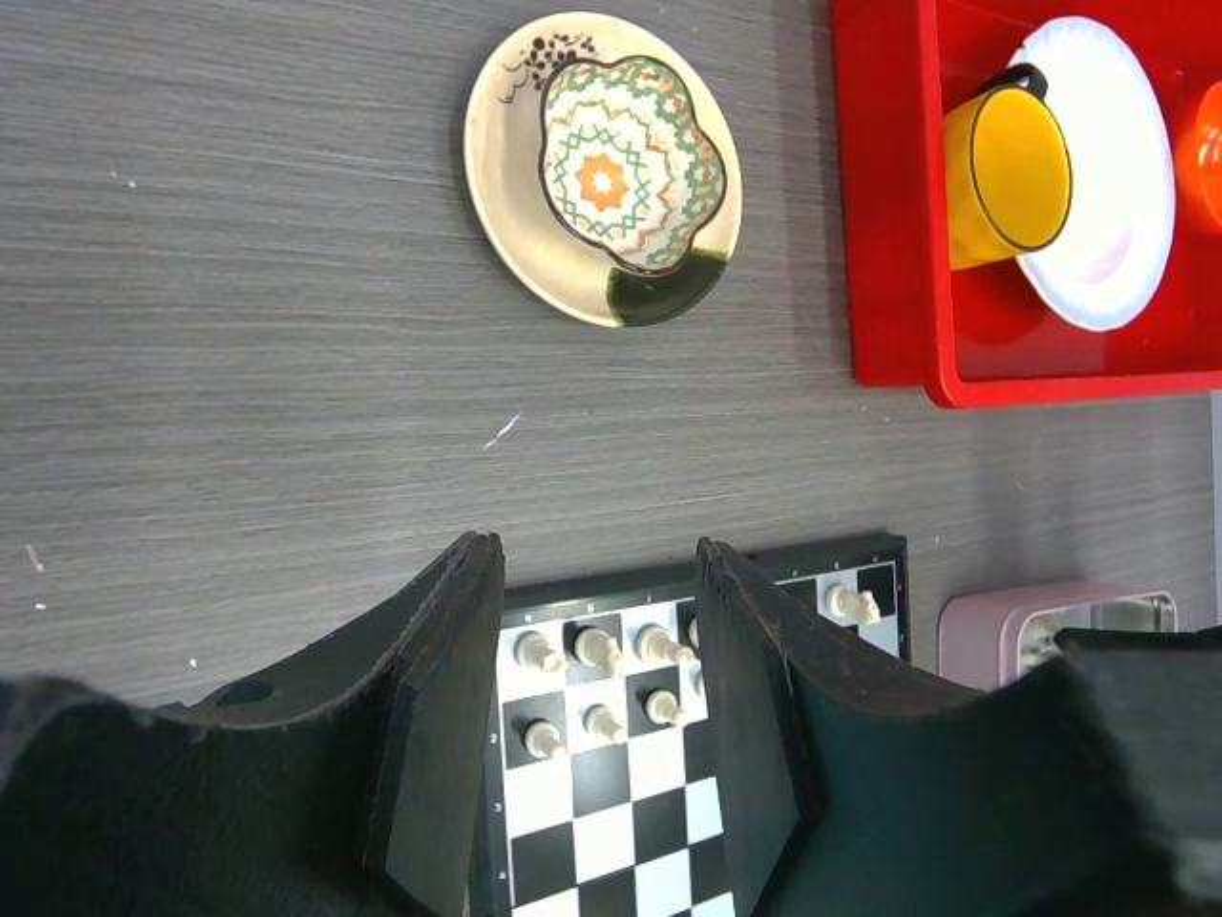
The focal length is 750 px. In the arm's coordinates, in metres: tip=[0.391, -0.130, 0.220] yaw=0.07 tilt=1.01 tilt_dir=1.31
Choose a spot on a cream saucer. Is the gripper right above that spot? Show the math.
Cream saucer: at (501, 191)
Spot straight below the gripper: (385, 527)
Offset right in the picture: about 0.046 m
Offset up in the picture: about 0.152 m
Picture right, in the arm's axes = (cos(yaw), sin(yaw)) = (cos(0.07), sin(0.07)) = (0.998, 0.070)
Picture up, in the arm's axes = (-sin(yaw), cos(yaw)) = (-0.070, 0.998)
Move = offset right * picture right + offset up * picture up = 0.046 * (0.998, 0.070) + 0.152 * (-0.070, 0.998) = (0.035, 0.155) m
Target = tip + move = (0.391, -0.130) + (0.035, 0.155) = (0.426, 0.025) m
Distance to move = sqrt(0.035^2 + 0.155^2) = 0.159 m
Lined up (within 0.02 m)? 0.159 >= 0.02, so no
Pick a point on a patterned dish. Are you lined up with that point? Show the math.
Patterned dish: at (631, 163)
Spot straight below the gripper: (385, 527)
Offset right in the picture: about 0.112 m
Offset up in the picture: about 0.179 m
Picture right, in the arm's axes = (cos(yaw), sin(yaw)) = (cos(0.07), sin(0.07)) = (0.998, 0.070)
Picture up, in the arm's axes = (-sin(yaw), cos(yaw)) = (-0.070, 0.998)
Move = offset right * picture right + offset up * picture up = 0.112 * (0.998, 0.070) + 0.179 * (-0.070, 0.998) = (0.099, 0.186) m
Target = tip + move = (0.391, -0.130) + (0.099, 0.186) = (0.490, 0.056) m
Distance to move = sqrt(0.099^2 + 0.186^2) = 0.211 m
Lined up (within 0.02 m)? 0.211 >= 0.02, so no
